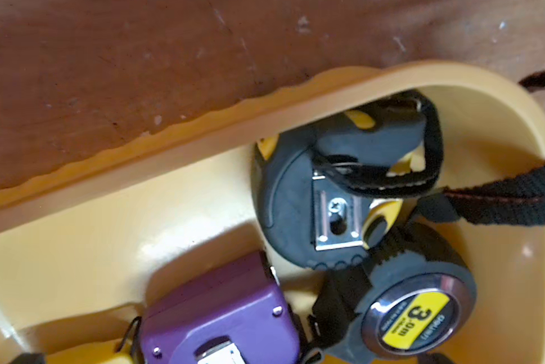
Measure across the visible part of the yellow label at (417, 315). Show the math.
Physical size: about 3.3 cm
Endpoints: (391, 346), (438, 292)
Size in pixels = sqrt((438 - 391)^2 + (346 - 292)^2) = 72 px
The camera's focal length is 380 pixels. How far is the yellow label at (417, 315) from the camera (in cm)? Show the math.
Distance = focal length * physical size / size in pixels = 380 * 3.3 / 72 = 17.4 cm
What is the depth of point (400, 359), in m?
0.177
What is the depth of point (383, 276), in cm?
15.7
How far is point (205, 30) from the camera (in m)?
0.155
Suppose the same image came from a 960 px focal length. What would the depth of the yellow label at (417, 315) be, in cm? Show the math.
Distance = focal length * physical size / size in pixels = 960 * 3.3 / 72 = 44.0 cm
